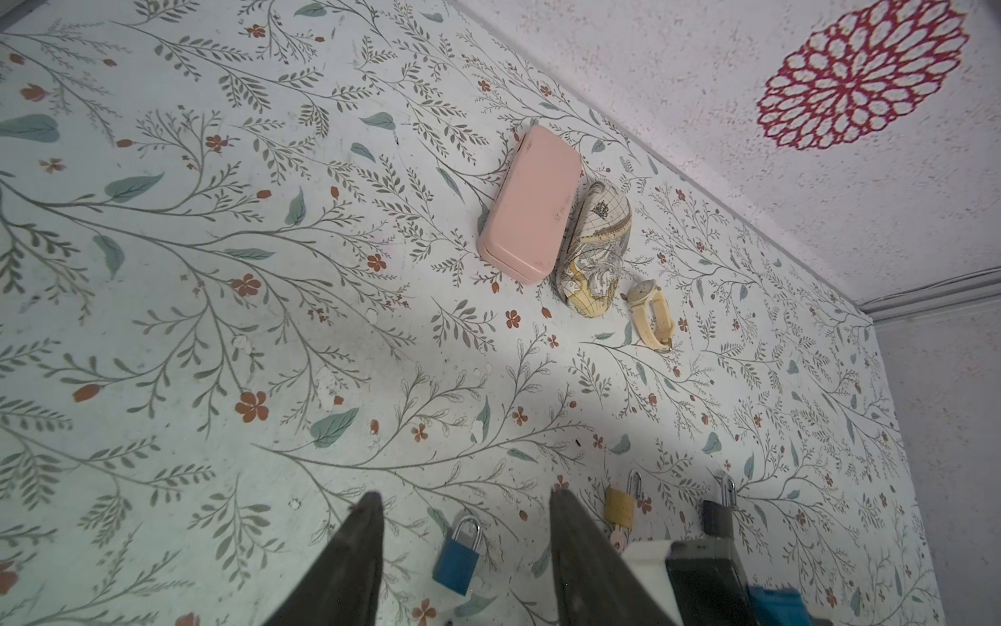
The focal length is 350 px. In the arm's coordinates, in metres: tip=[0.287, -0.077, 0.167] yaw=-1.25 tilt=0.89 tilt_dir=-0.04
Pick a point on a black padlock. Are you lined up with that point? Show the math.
Black padlock: at (715, 518)
Going straight down, the gripper lands at: (369, 474)
Gap right in the picture ~ 0.326 m
Gap up in the picture ~ -0.046 m
Picture right, in the arm's axes = (cos(yaw), sin(yaw)) = (cos(-1.25), sin(-1.25)) = (0.315, -0.949)
Picture up, in the arm's axes = (-sin(yaw), cos(yaw)) = (0.949, 0.315)
Move = gap right * picture right + gap up * picture up = 0.326 * (0.315, -0.949) + (-0.046) * (0.949, 0.315) = (0.059, -0.324) m
Target = tip + move = (0.287, -0.077) + (0.059, -0.324) = (0.346, -0.401) m
Length of the move = sqrt(0.059**2 + (-0.324)**2) = 0.329 m
Lined up (within 0.02 m)? 0.329 >= 0.02, so no
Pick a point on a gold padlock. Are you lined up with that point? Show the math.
Gold padlock: at (619, 506)
Going straight down, the gripper lands at: (369, 474)
Gap right in the picture ~ 0.208 m
Gap up in the picture ~ -0.030 m
Picture right, in the arm's axes = (cos(yaw), sin(yaw)) = (cos(-1.25), sin(-1.25)) = (0.315, -0.949)
Picture up, in the arm's axes = (-sin(yaw), cos(yaw)) = (0.949, 0.315)
Move = gap right * picture right + gap up * picture up = 0.208 * (0.315, -0.949) + (-0.030) * (0.949, 0.315) = (0.037, -0.207) m
Target = tip + move = (0.287, -0.077) + (0.037, -0.207) = (0.324, -0.284) m
Length of the move = sqrt(0.037**2 + (-0.207)**2) = 0.210 m
Lined up (within 0.02 m)? 0.210 >= 0.02, so no
